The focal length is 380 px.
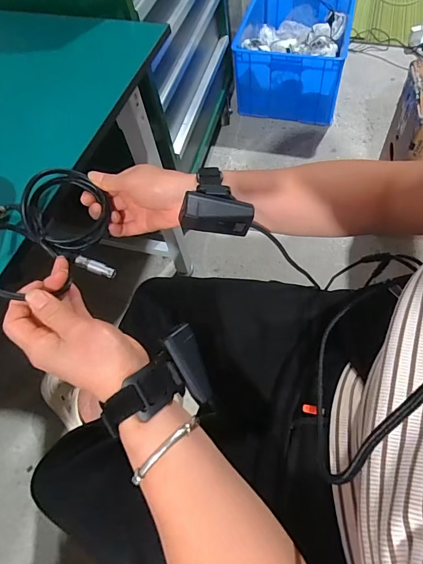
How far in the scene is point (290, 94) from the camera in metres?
1.33

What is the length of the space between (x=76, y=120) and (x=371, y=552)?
0.67 m

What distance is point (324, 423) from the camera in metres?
0.38

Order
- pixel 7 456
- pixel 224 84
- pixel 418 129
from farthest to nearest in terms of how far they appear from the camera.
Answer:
pixel 224 84 → pixel 7 456 → pixel 418 129

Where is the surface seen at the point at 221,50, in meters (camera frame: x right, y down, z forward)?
(0.035, -0.815, 1.190)

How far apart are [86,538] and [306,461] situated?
1.004 ft

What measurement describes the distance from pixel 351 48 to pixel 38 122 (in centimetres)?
166.0

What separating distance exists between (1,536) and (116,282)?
1.988 ft

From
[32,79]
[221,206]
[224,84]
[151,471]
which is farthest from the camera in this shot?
[224,84]

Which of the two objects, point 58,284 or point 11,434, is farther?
point 11,434

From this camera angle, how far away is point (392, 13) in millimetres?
1683

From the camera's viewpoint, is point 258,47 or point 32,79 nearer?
point 32,79

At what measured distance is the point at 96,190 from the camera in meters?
0.43

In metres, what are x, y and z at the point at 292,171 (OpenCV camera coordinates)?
(0.088, -0.122, 0.390)

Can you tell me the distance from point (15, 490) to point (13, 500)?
0.065ft

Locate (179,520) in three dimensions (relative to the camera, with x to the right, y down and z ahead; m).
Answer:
(-0.020, 0.157, 0.299)

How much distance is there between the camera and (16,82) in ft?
1.91

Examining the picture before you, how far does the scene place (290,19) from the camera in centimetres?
156.5

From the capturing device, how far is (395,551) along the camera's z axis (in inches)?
8.35

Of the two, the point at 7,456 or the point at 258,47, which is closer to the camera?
the point at 7,456

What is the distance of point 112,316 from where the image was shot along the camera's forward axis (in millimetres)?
1178

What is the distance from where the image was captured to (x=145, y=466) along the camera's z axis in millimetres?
318

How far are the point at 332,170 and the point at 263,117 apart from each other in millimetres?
1231
